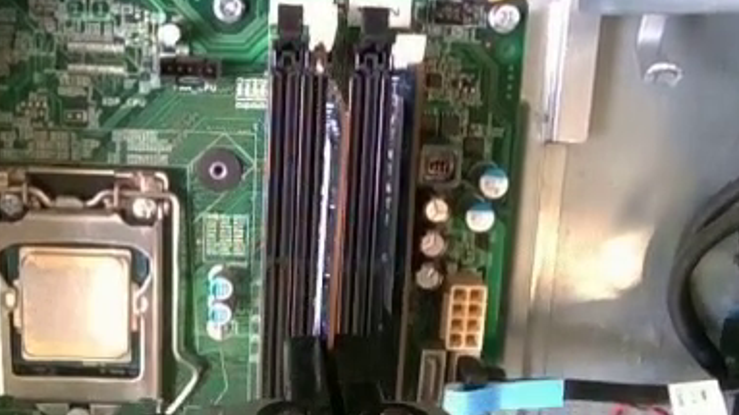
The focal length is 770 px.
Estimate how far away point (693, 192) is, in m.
0.227
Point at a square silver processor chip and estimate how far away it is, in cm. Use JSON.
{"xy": [78, 292], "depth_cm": 20.7}
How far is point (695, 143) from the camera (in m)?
0.225
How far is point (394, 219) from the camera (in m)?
0.192
